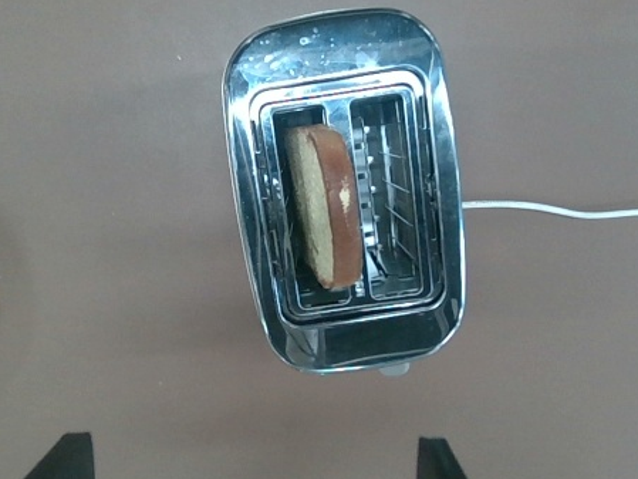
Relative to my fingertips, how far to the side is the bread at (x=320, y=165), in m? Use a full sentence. Measured sideways from the fingers, the position of the bread at (x=320, y=165) is 0.026 m to the right.
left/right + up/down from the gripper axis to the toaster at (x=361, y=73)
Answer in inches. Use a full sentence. It's 2.1 in to the right and 5.9 in up in the gripper's frame.
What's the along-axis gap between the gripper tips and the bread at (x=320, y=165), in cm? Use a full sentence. Only counting the approach direction, the bread at (x=320, y=165) is forward of the fingertip plane by 17.2 cm.
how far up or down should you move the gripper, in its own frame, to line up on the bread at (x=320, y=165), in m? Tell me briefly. Shift 0.090 m up.
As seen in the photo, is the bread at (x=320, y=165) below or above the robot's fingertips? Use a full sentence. In the photo, the bread at (x=320, y=165) is above the robot's fingertips.
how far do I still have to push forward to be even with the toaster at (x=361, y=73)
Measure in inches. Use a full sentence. Along the tool axis, the toaster at (x=361, y=73) sits beyond the tool tip by 8.3 in.
